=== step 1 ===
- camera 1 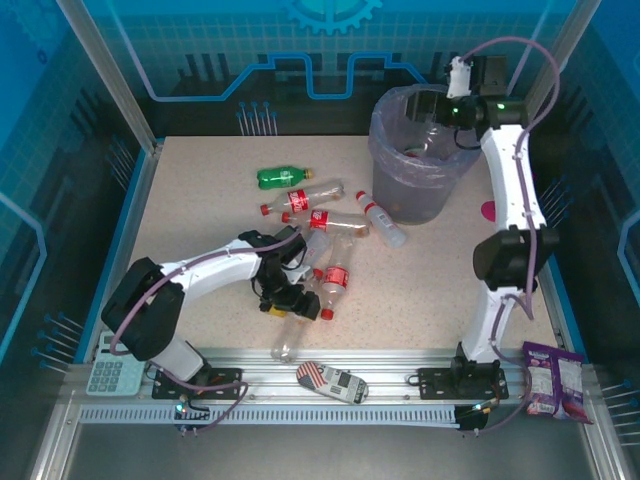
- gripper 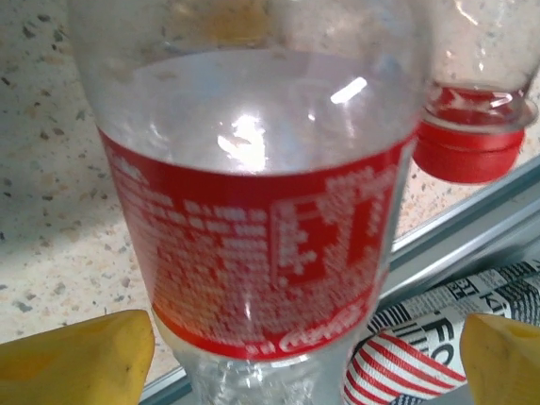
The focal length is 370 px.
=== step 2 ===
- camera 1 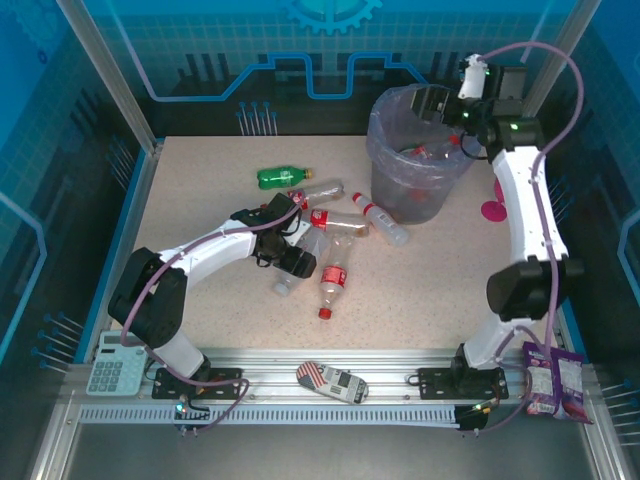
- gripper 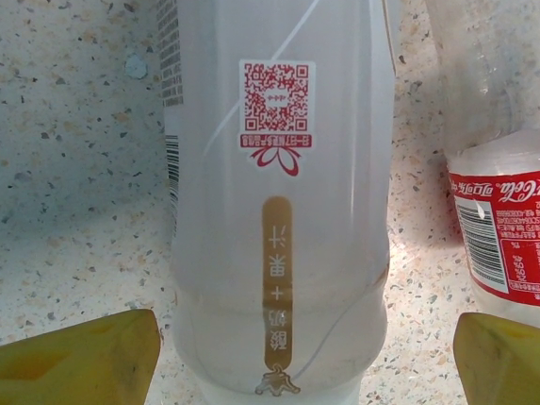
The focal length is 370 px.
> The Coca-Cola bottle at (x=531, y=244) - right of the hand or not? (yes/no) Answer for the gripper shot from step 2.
yes
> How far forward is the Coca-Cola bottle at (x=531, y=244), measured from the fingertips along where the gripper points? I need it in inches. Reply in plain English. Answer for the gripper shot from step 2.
Around 1.0 inches forward.
